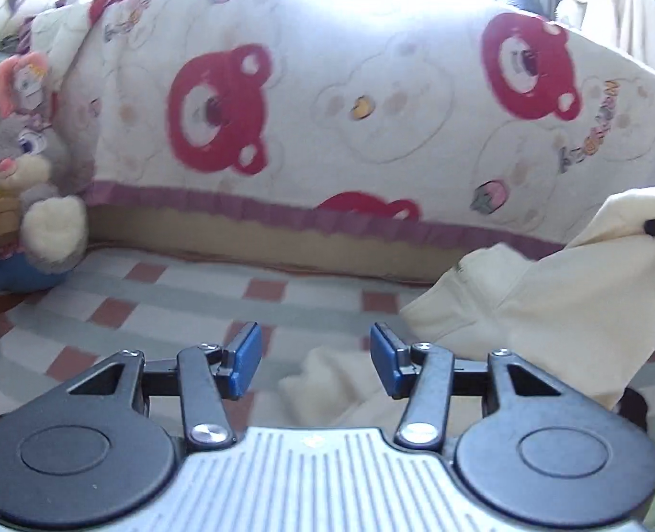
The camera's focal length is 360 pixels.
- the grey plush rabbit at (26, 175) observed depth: 44.3 cm.
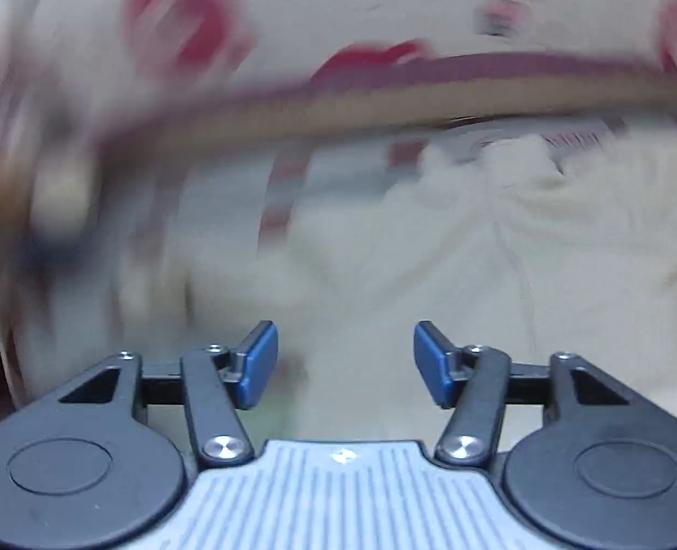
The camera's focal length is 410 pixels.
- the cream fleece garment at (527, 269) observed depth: 48.4 cm.
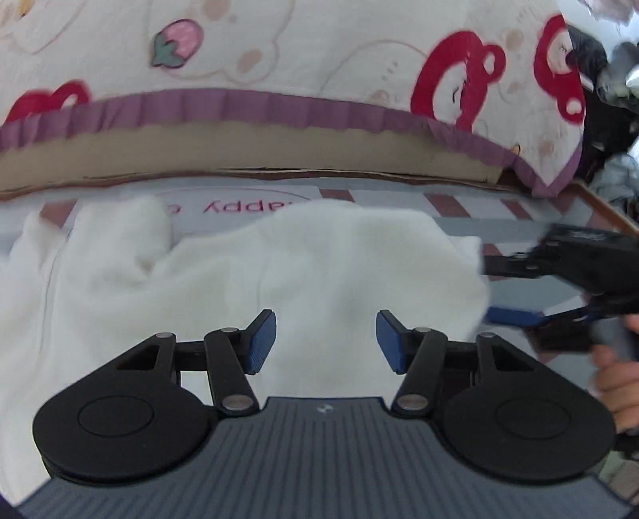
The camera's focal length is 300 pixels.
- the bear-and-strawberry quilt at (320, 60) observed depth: 34.8 cm.
